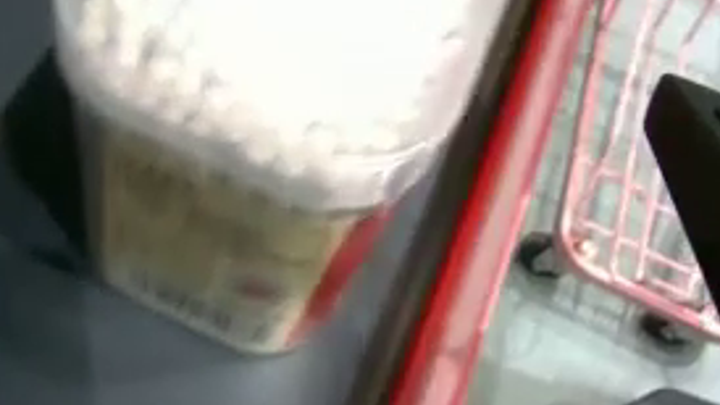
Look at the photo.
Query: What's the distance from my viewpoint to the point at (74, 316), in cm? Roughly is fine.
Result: approximately 18 cm
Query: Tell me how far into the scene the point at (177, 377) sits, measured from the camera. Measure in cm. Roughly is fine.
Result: approximately 18 cm
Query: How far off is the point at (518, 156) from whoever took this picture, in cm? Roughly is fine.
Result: approximately 23 cm
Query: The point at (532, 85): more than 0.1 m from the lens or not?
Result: yes
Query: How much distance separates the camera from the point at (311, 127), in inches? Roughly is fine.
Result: approximately 5 in
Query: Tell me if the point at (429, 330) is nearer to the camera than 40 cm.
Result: yes
